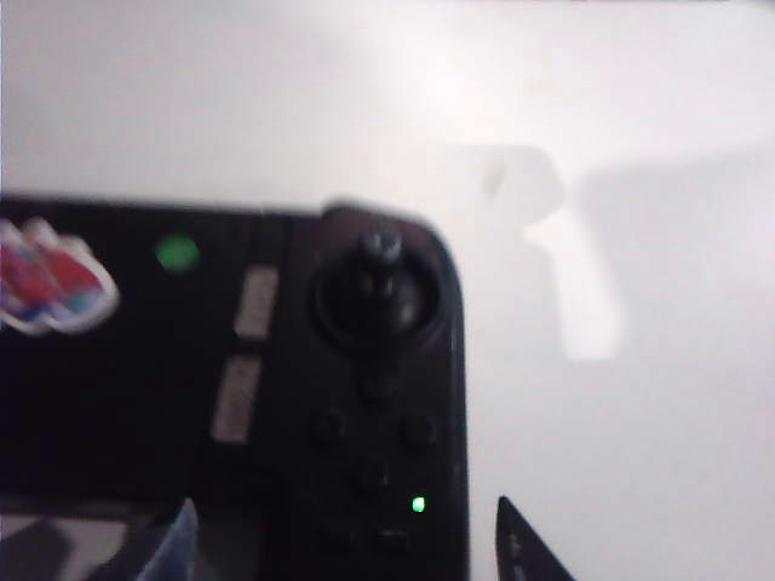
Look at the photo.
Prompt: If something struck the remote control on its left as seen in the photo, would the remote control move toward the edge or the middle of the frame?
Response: The middle.

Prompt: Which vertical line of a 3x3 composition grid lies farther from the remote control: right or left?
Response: Right.

